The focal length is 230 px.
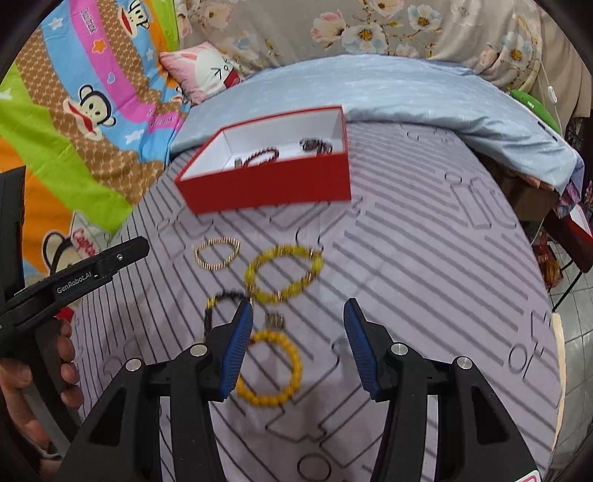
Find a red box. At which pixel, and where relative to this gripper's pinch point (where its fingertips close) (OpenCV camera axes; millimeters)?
[271,185], offset (-32, -110, 130)

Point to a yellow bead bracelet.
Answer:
(284, 273)

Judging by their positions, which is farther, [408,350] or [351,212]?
[351,212]

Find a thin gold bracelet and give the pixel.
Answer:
(217, 253)

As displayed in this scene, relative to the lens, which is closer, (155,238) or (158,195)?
(155,238)

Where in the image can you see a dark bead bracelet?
[222, 304]

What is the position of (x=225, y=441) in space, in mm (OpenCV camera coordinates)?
(-58, 153, 129)

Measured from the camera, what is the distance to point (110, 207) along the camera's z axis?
37.2 centimetres

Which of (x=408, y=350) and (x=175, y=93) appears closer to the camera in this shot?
(x=408, y=350)

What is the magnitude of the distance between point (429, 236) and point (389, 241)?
0.146 ft

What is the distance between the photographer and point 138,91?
51.5cm

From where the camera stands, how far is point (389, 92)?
0.44 metres

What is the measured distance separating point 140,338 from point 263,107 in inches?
21.67

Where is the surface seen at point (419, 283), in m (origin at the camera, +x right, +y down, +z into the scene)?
(0.108, 0.030, 0.182)

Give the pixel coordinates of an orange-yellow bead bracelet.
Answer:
[272,369]

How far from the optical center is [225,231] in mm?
278

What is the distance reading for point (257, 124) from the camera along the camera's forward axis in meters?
0.37

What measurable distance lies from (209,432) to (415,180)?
317 mm

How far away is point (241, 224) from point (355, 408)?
0.23 m

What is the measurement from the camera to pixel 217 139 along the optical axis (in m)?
0.36

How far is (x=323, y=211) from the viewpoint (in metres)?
0.26

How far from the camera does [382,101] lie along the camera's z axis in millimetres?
394

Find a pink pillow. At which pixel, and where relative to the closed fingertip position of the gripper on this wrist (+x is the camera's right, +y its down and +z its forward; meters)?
(208,71), offset (-0.407, -0.843, 0.616)
